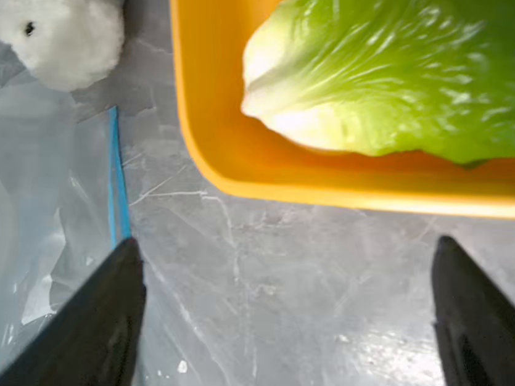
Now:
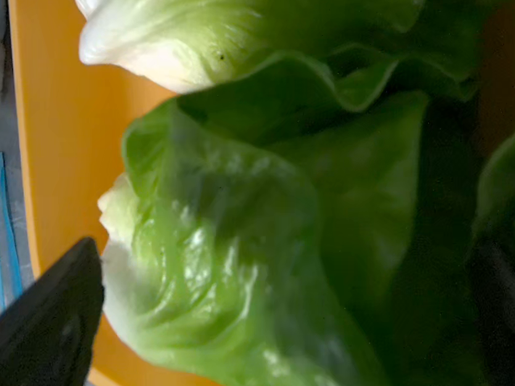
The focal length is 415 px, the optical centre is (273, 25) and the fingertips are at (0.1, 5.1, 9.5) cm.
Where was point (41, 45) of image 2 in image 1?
out of view
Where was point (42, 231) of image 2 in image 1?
[190, 102]
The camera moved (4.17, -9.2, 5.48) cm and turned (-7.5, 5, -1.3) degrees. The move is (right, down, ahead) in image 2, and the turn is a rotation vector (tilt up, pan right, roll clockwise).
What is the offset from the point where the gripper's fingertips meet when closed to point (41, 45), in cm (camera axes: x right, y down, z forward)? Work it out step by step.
In image 1: out of view, so can't triangulate
Depth ≈ 22.3 cm
Right of the camera ≈ -12.6 cm
Down from the camera ≈ 1.0 cm
Offset = (right, down, depth) - fingertips = (-12.6, 1.0, 22.3) - (0.1, 5.1, 9.5) = (-12.7, -4.1, 12.8) cm
Between the fingers? no
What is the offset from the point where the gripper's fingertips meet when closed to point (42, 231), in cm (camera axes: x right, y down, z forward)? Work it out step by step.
In image 1: (190, 102)
Lens distortion: small
Without the rotation = (190, 102) rotated by (7.5, -5, 1.3) degrees = (152, 46)
Shift in y = 46 - 231 = -185 px
Pixels from centre = 46 - 25 = 21 px
Depth = (focal length · move down - pixels from centre · move ahead) / shift = (415 · (-9.2) - 21 · 5.48) / (-185) = (-3818 - 115.08) / (-185) = -3933.08 / (-185) = 21.3 cm
Right of the camera ≈ -12.0 cm
Down from the camera ≈ 9.9 cm
Offset = (right, down, depth) - fingertips = (-12.0, 9.9, 21.3) - (0.1, 5.1, 9.5) = (-12.1, 4.8, 11.8) cm
Between the fingers? no
